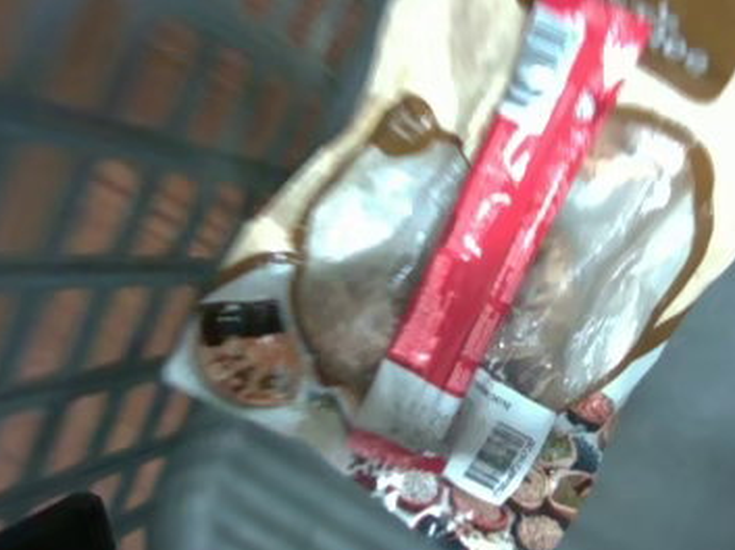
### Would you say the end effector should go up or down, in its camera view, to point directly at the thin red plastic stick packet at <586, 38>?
up

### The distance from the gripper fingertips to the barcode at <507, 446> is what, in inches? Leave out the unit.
5.1

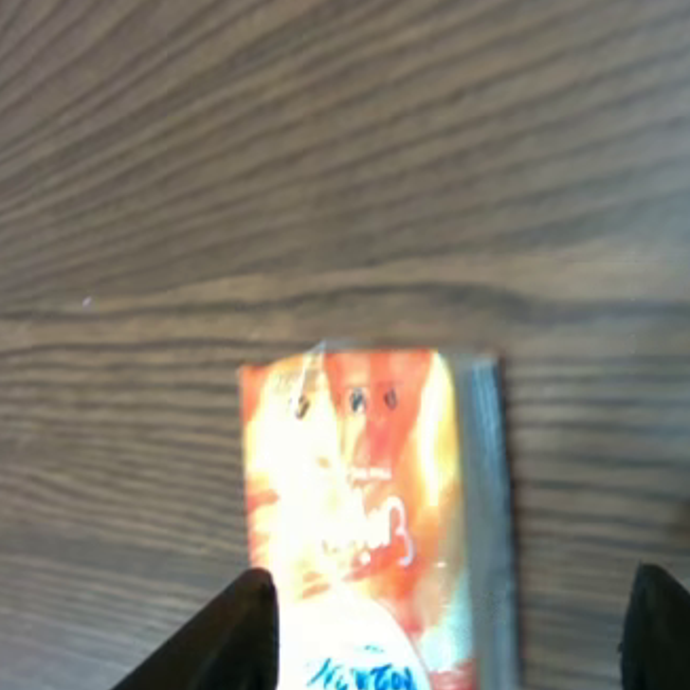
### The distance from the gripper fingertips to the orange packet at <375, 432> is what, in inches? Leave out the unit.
1.6

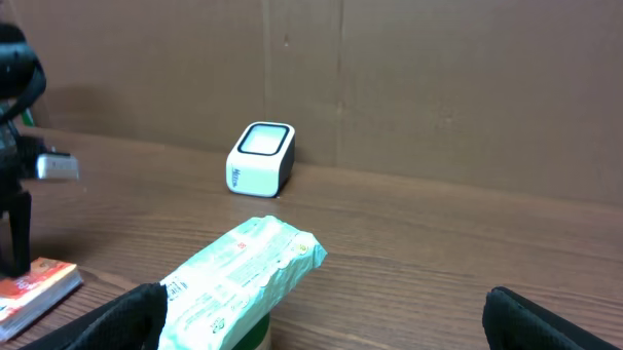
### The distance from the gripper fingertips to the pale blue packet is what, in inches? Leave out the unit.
4.9

